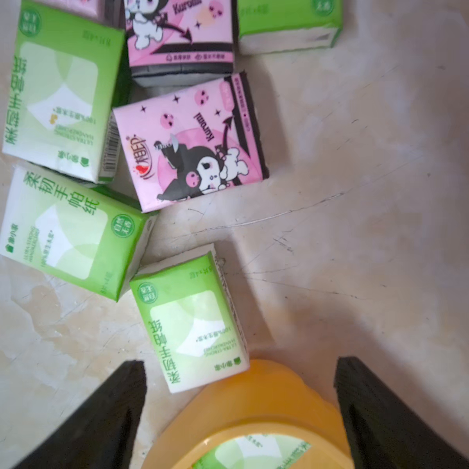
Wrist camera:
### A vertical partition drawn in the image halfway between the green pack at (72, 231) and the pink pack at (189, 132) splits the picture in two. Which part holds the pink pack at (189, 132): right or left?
right

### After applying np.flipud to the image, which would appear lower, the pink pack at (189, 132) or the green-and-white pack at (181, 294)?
the pink pack

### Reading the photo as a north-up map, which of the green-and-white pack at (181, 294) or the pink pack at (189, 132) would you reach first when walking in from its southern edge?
the green-and-white pack

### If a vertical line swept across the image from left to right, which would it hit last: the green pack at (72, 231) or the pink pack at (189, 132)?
the pink pack

